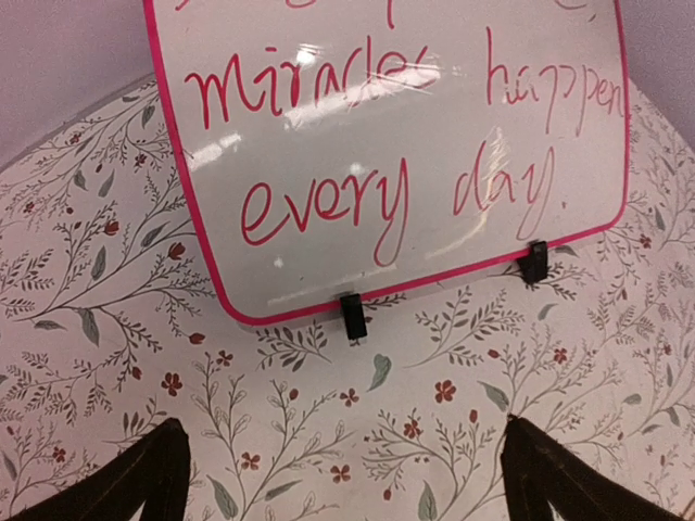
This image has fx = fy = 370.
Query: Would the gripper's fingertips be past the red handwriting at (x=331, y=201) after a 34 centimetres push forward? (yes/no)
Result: Yes.
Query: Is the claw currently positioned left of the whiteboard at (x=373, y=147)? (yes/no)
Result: Yes.
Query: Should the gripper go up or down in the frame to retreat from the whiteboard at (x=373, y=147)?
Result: Down.
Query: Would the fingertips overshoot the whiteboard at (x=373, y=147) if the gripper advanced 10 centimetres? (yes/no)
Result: No.
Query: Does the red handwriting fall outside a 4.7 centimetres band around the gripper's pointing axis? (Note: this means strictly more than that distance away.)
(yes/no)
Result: No.
